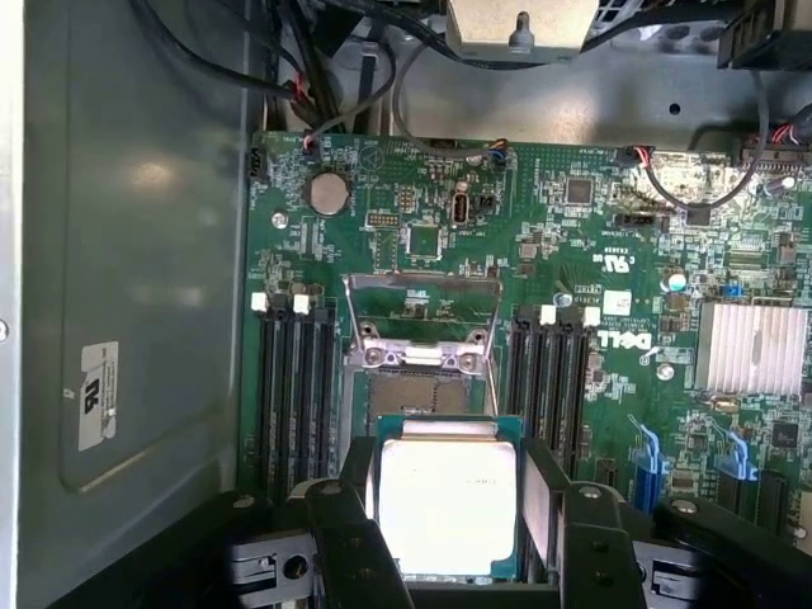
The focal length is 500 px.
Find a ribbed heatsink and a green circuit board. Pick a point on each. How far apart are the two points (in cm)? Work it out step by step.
Ribbed heatsink: at (751, 345), depth ≈ 22.9 cm
Green circuit board: at (565, 222), depth ≈ 24.2 cm
Offset across the image ≈ 10.2 cm
Depth offset = 24.2 − 22.9 = 1.3 cm
Total distance = √(offset across the image² + depth offset²) = √(10.2² + 1.3²) = 10.3 cm
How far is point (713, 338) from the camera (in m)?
0.230
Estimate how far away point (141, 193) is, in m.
0.161
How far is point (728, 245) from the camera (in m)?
0.239
